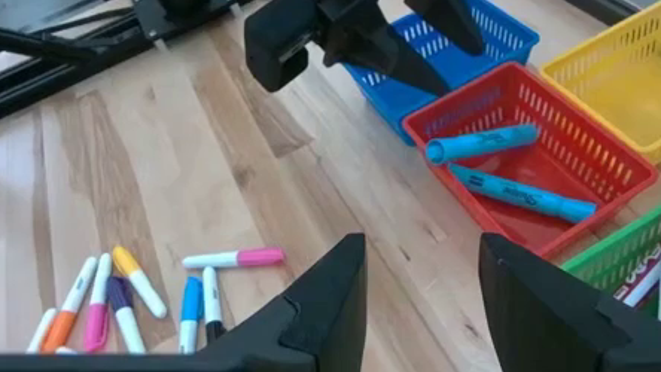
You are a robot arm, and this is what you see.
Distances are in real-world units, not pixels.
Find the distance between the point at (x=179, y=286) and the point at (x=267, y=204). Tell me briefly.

It comes to 9.8 cm.

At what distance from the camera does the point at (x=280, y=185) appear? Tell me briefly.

Depth: 44.8 cm.

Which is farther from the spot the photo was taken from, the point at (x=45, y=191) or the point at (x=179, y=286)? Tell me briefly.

Looks like the point at (x=45, y=191).

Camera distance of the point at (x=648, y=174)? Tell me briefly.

Roughly 29.7 cm.

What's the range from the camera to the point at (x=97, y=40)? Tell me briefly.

The point at (x=97, y=40) sits about 63.9 cm away.

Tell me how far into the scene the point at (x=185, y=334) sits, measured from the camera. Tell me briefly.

37.3 cm.

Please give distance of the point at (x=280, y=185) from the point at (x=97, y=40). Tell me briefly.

I get 36.6 cm.

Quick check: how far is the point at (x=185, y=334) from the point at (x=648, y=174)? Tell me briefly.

~34.4 cm

